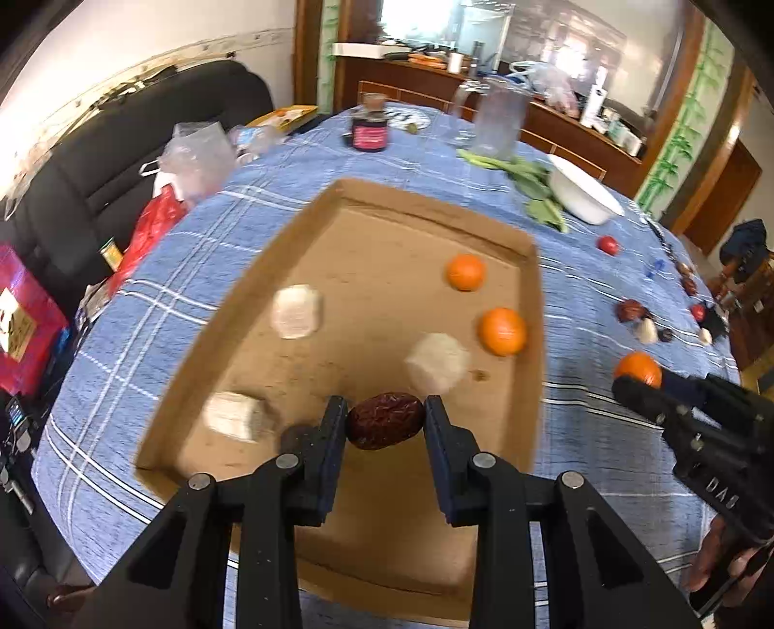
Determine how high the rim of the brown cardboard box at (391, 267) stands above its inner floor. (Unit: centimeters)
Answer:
2.7
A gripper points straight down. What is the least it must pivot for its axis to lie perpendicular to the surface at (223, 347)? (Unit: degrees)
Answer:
76
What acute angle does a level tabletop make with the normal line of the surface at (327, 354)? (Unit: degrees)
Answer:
90
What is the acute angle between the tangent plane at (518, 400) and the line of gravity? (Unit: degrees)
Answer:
11
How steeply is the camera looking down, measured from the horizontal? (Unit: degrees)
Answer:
54
